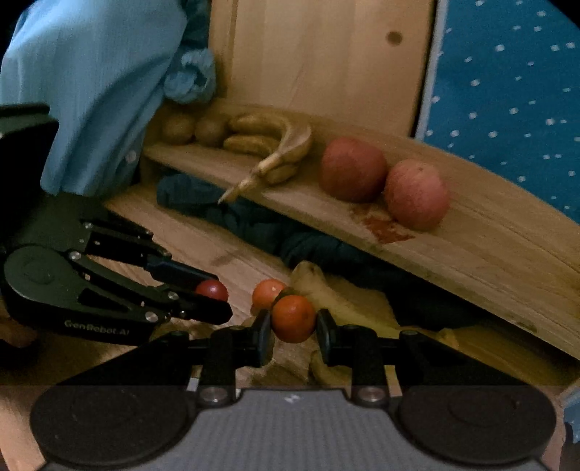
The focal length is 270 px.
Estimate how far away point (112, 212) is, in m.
0.171
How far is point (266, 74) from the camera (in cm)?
32.6
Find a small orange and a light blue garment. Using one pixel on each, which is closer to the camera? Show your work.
Small orange: at (293, 313), depth ≈ 13.8 cm
Light blue garment: at (103, 62), depth ≈ 23.4 cm
Comparison: 13.8 < 23.4
Closer to the camera: small orange
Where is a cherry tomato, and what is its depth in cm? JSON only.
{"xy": [210, 288], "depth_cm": 17.2}
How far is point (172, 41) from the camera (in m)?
0.308
